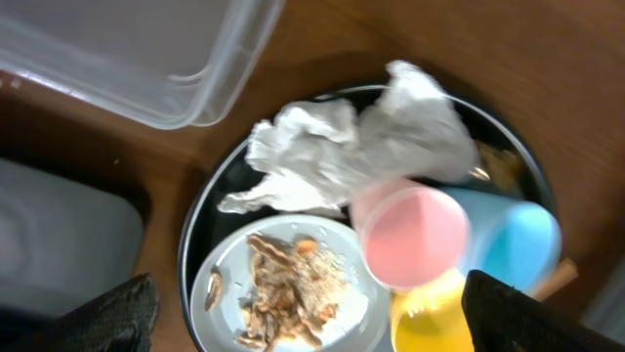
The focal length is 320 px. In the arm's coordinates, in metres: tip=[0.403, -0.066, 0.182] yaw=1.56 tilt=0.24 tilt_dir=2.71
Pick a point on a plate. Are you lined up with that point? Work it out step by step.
Plate: at (353, 331)
Where the gripper would land: (292, 175)
Gap right in the picture ≈ 0.063 m
Gap up in the picture ≈ -0.175 m
Picture right, in the arm's axes = (cos(yaw), sin(yaw)) = (cos(1.56), sin(1.56)) = (0.011, 1.000)
Picture up, in the arm's axes = (-sin(yaw), cos(yaw)) = (-1.000, 0.011)
Move = gap right × picture right + gap up × picture up = 0.063 × (0.011, 1.000) + (-0.175) × (-1.000, 0.011) = (0.176, 0.061) m
Goal = tip + move = (0.403, -0.066) + (0.176, 0.061) = (0.579, -0.005) m
Length of the move = √(0.176² + 0.061²) = 0.186 m
Lined up (within 0.02 m)? 0.186 ≥ 0.02, so no
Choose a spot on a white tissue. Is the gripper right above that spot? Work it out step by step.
White tissue: at (326, 152)
Where the gripper would land: (292, 175)
Gap right in the picture ≈ 0.027 m
Gap up in the picture ≈ 0.015 m
Picture right, in the arm's axes = (cos(yaw), sin(yaw)) = (cos(1.56), sin(1.56)) = (0.011, 1.000)
Picture up, in the arm's axes = (-sin(yaw), cos(yaw)) = (-1.000, 0.011)
Move = gap right × picture right + gap up × picture up = 0.027 × (0.011, 1.000) + 0.015 × (-1.000, 0.011) = (-0.015, 0.027) m
Goal = tip + move = (0.403, -0.066) + (-0.015, 0.027) = (0.388, -0.039) m
Length of the move = √((-0.015)² + 0.027²) = 0.031 m
Lined up (within 0.02 m)? 0.031 ≥ 0.02, so no
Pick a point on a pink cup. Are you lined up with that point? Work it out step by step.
Pink cup: at (408, 219)
Where the gripper would land: (292, 175)
Gap right in the picture ≈ 0.078 m
Gap up in the picture ≈ -0.023 m
Picture right, in the arm's axes = (cos(yaw), sin(yaw)) = (cos(1.56), sin(1.56)) = (0.011, 1.000)
Picture up, in the arm's axes = (-sin(yaw), cos(yaw)) = (-1.000, 0.011)
Move = gap right × picture right + gap up × picture up = 0.078 × (0.011, 1.000) + (-0.023) × (-1.000, 0.011) = (0.024, 0.078) m
Goal = tip + move = (0.403, -0.066) + (0.024, 0.078) = (0.427, 0.012) m
Length of the move = √(0.024² + 0.078²) = 0.082 m
Lined up (within 0.02 m)? 0.082 ≥ 0.02, so no
